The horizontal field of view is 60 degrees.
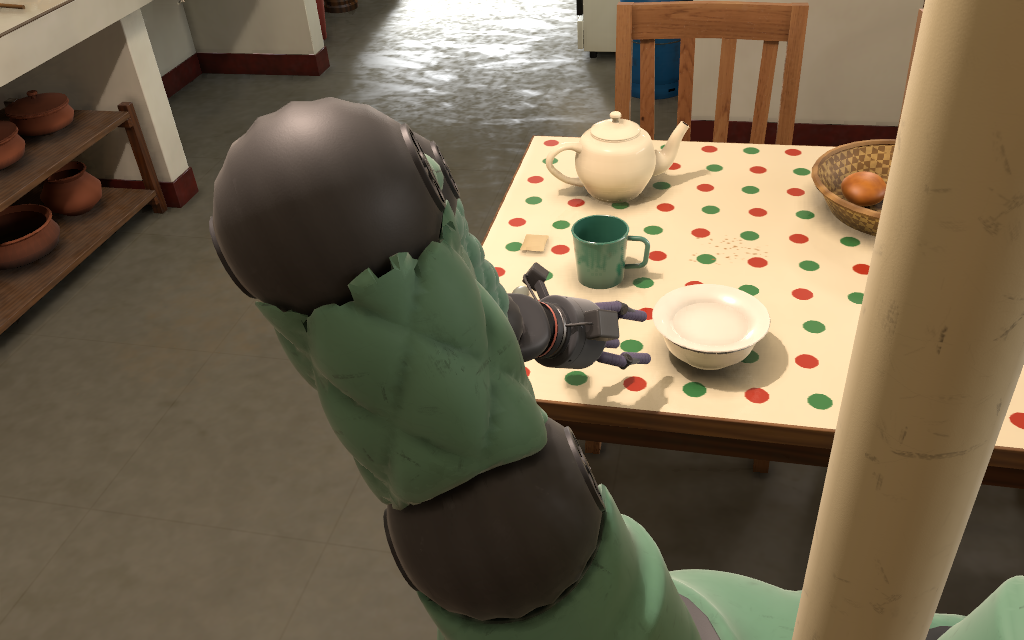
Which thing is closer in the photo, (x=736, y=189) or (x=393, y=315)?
(x=393, y=315)

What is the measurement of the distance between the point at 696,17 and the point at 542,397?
115.8 centimetres

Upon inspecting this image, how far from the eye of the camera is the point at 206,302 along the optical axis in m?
2.755

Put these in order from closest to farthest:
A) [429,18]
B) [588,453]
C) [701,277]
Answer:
[701,277]
[588,453]
[429,18]

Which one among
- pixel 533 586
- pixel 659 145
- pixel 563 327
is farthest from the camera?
pixel 659 145

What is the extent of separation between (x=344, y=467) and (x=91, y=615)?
0.613 meters

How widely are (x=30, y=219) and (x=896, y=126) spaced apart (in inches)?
119.49

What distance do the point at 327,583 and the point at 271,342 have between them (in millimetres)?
911

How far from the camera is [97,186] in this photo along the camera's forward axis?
3.048 m

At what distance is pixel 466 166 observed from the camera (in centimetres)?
340.9

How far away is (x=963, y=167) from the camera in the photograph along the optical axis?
237 millimetres

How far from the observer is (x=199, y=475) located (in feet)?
7.029

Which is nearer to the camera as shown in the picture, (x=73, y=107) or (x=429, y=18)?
(x=73, y=107)

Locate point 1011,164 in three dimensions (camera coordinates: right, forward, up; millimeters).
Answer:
(130, 231, 41)

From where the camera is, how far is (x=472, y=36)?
15.225 feet

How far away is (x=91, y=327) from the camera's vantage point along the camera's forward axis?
2.683 meters

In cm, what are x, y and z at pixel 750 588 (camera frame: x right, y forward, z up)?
(17.2, 63.5, -19.3)

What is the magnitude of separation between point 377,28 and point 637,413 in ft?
13.803

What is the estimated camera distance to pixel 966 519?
0.323 m

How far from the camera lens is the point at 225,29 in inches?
168.34

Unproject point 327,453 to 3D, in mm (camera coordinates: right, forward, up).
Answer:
(-455, 2176, -329)

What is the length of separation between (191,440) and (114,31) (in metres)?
1.501
